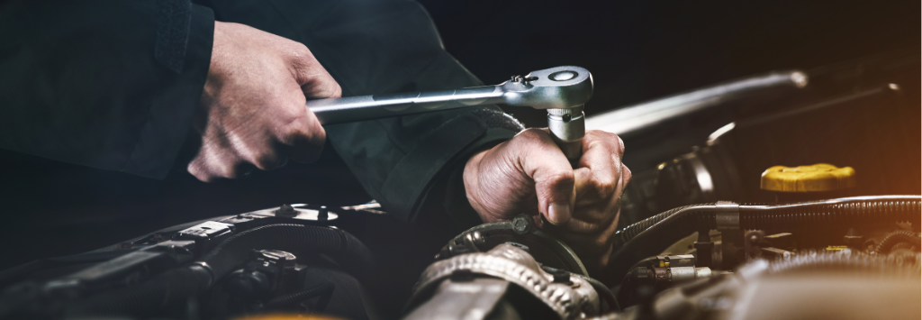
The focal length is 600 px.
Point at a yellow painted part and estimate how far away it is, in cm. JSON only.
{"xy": [808, 178], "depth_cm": 44.2}
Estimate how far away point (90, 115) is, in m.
0.39
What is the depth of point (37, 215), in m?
0.47
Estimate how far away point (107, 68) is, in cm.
37.9
